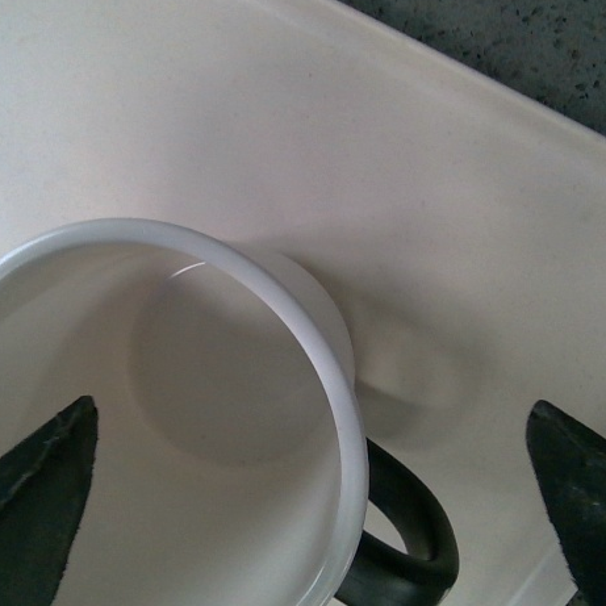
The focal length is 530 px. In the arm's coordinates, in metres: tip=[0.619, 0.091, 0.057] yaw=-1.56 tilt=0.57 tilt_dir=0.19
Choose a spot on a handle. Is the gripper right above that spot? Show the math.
Handle: pixel (384, 576)
Spot straight below the gripper: (311, 414)
Error right in the picture ≈ 0.016 m
Error up in the picture ≈ -0.034 m
Picture right, in the arm's axes = (cos(yaw), sin(yaw)) = (cos(-1.56), sin(-1.56)) = (0.011, -1.000)
Picture up, in the arm's axes = (-sin(yaw), cos(yaw)) = (1.000, 0.011)
Move = error right × picture right + error up × picture up = 0.016 × (0.011, -1.000) + (-0.034) × (1.000, 0.011) = (-0.034, -0.016) m
Target = tip + move = (0.619, 0.091) + (-0.034, -0.016) = (0.585, 0.075) m
Length of the move = √((-0.034)² + (-0.016)²) = 0.038 m
Lined up (within 0.02 m)? 0.038 ≥ 0.02, so no
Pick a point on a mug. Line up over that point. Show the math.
Mug: pixel (238, 473)
Spot straight below the gripper: (311, 414)
Error right in the picture ≈ -0.027 m
Error up in the picture ≈ -0.038 m
Picture right, in the arm's axes = (cos(yaw), sin(yaw)) = (cos(-1.56), sin(-1.56)) = (0.011, -1.000)
Picture up, in the arm's axes = (-sin(yaw), cos(yaw)) = (1.000, 0.011)
Move = error right × picture right + error up × picture up = -0.027 × (0.011, -1.000) + (-0.038) × (1.000, 0.011) = (-0.038, 0.027) m
Target = tip + move = (0.619, 0.091) + (-0.038, 0.027) = (0.581, 0.118) m
Length of the move = √((-0.038)² + 0.027²) = 0.047 m
Lined up before moving (within 0.02 m)? 0.047 ≥ 0.02, so no
